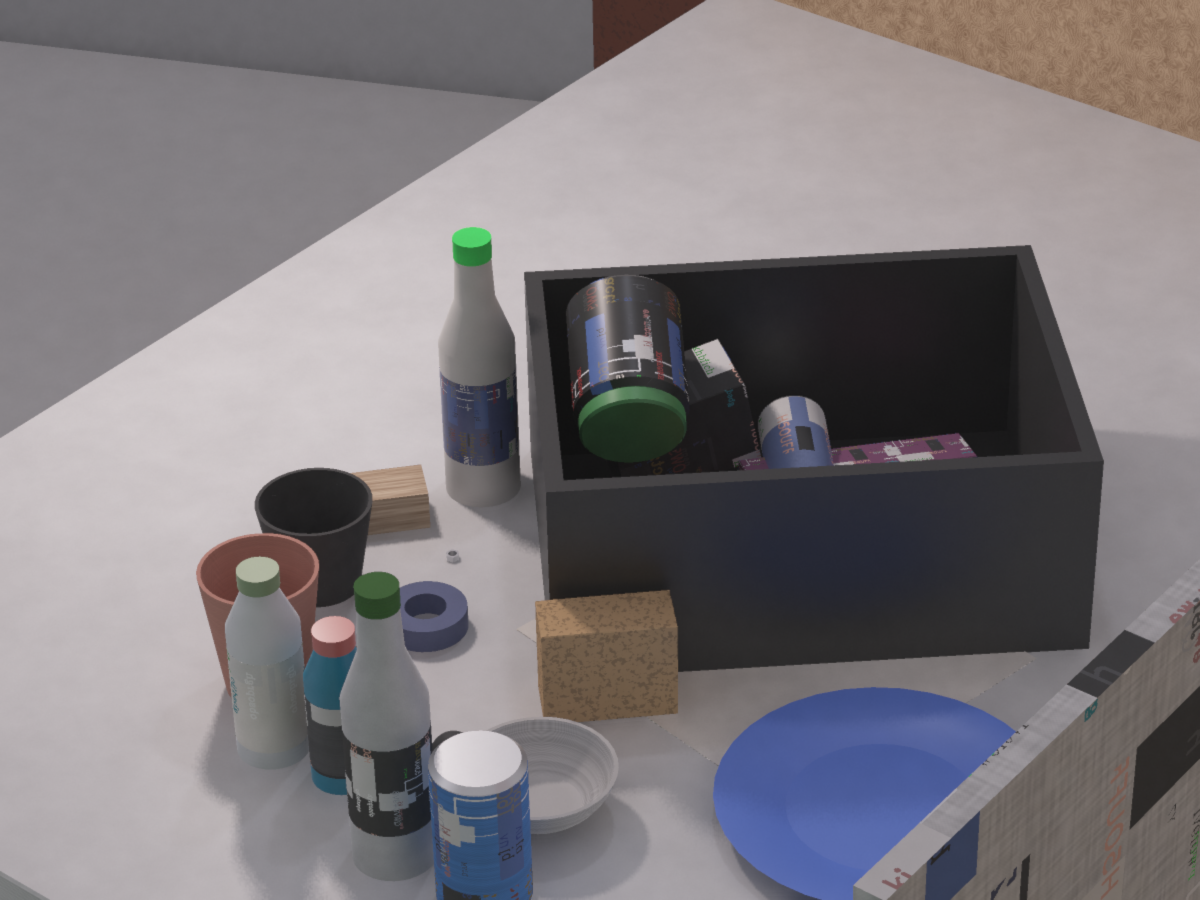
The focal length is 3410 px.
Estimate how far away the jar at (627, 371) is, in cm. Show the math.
Real size: about 14.1 cm
Endpoints: (621, 275), (634, 461)
Apparent size = sqrt((634 - 621)^2 + (461 - 275)^2) = 186 px
Distance = focal length * real size / apparent size = 3410 * 14.1 / 186 = 258.5 cm
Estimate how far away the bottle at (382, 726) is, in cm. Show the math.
Real size: about 5.9 cm
Endpoints: (342, 729), (430, 723)
Apparent size = sqrt((430 - 342)^2 + (729 - 723)^2) = 88 px
Distance = focal length * real size / apparent size = 3410 * 5.9 / 88 = 228.6 cm
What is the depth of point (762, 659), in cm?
251.7
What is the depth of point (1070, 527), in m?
2.468
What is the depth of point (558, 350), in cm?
269.2
